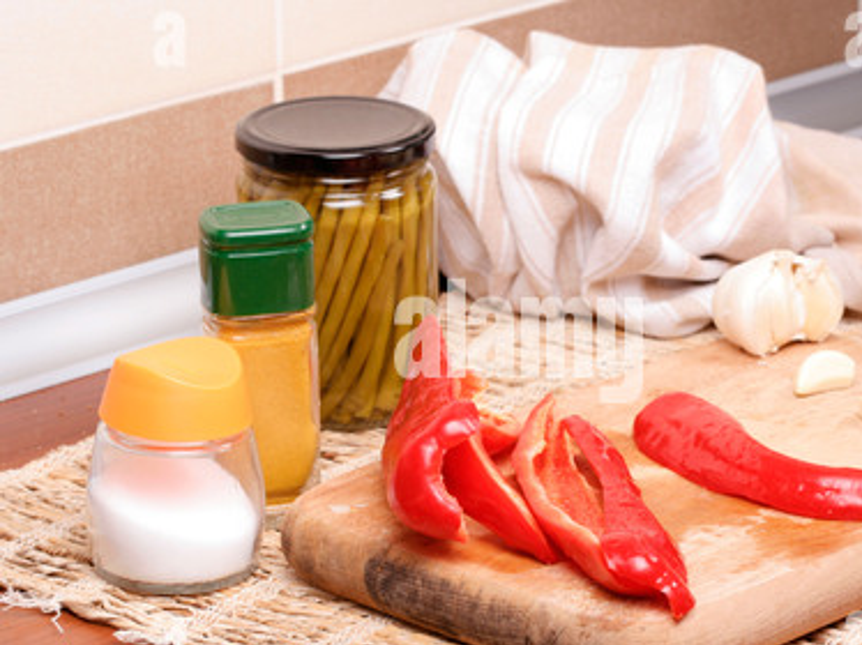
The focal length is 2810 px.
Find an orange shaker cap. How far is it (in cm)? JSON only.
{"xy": [178, 392], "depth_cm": 99.9}
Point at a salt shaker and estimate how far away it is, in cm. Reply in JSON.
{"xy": [176, 471], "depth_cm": 101.2}
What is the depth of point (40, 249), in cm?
123.1
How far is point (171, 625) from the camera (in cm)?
101.5
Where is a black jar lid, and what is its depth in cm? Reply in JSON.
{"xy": [335, 137], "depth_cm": 116.4}
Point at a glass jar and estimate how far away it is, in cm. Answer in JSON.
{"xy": [353, 233], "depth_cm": 115.8}
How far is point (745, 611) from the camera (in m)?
0.981
